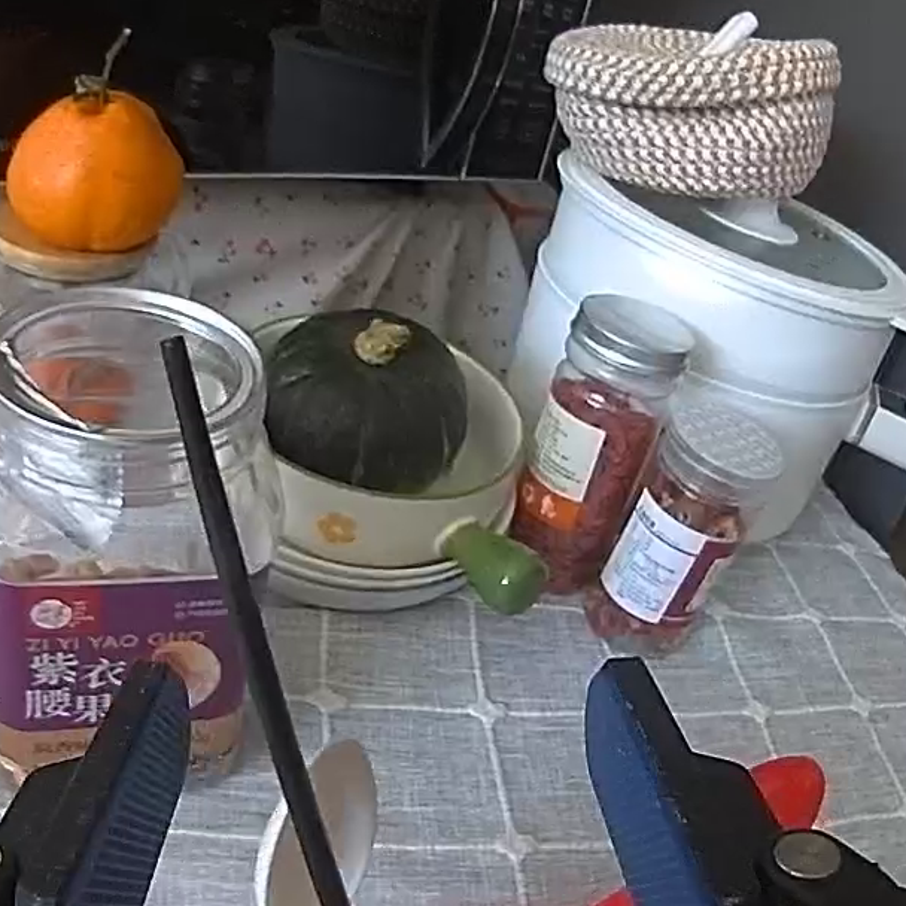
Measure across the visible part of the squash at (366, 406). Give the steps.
Real span ~ 8.6 cm
Edges: (364, 490), (369, 309)
Span in pixels = sqrt((369 - 364)**2 + (490 - 309)**2) = 181 px
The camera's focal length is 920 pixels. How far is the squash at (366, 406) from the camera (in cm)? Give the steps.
Distance from the camera = focal length * real span / span in pixels = 920 * 8.6 / 181 = 43.7 cm
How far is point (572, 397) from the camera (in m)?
0.426
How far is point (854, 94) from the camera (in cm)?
62.4
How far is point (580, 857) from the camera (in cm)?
33.7
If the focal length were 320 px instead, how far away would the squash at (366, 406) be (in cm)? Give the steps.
Distance from the camera = focal length * real span / span in pixels = 320 * 8.6 / 181 = 15.2 cm
